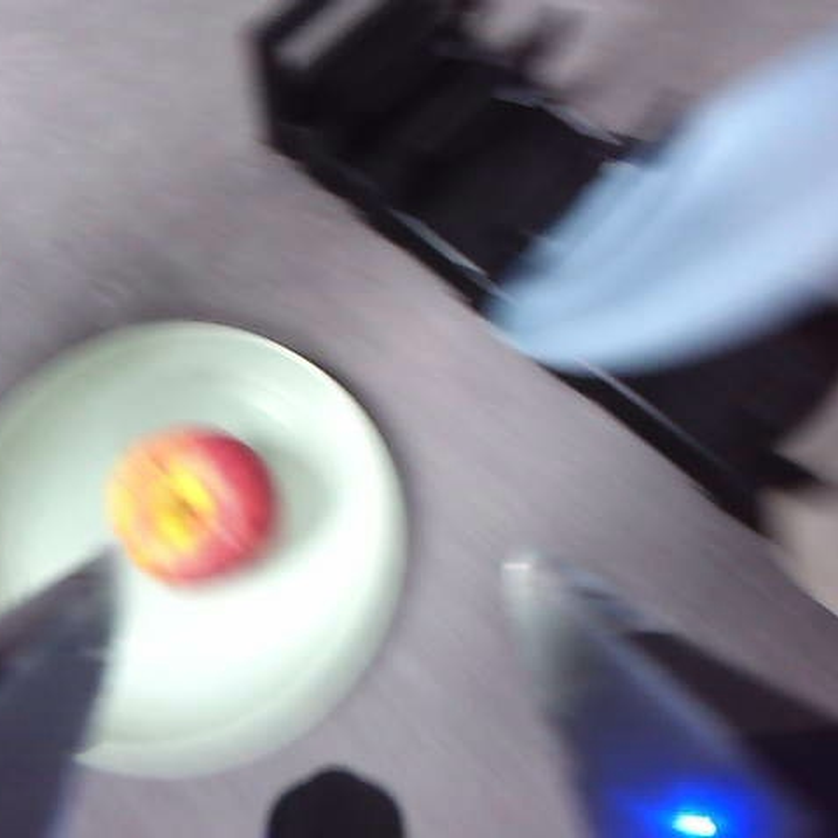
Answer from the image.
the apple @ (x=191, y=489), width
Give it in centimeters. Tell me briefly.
7.2 cm
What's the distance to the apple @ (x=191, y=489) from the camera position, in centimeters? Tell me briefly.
Roughly 32.9 cm from the viewpoint.
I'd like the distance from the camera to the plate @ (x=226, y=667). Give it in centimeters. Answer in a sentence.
It's roughly 35.2 cm from the lens.
